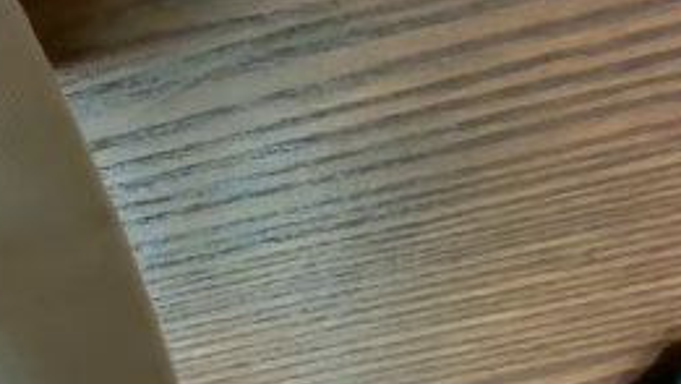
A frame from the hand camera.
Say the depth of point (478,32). It's roughly 5.7 inches from the lens.
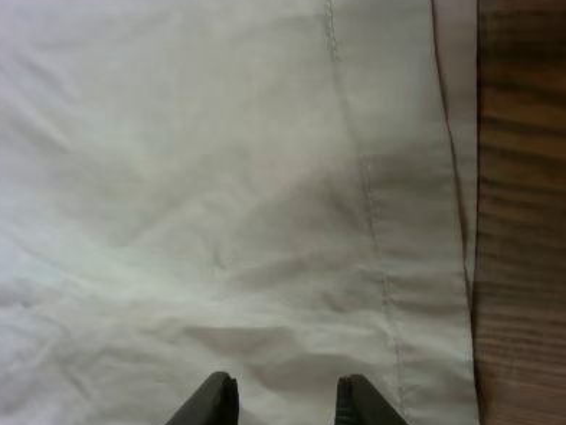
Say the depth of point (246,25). It's roughly 5.5 inches from the lens.
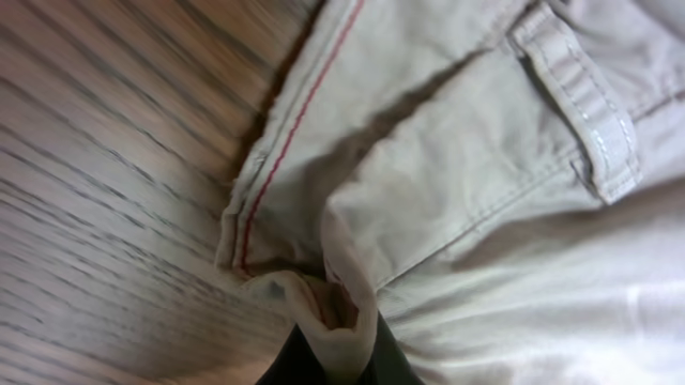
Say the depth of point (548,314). It's roughly 5.5 inches from the lens.
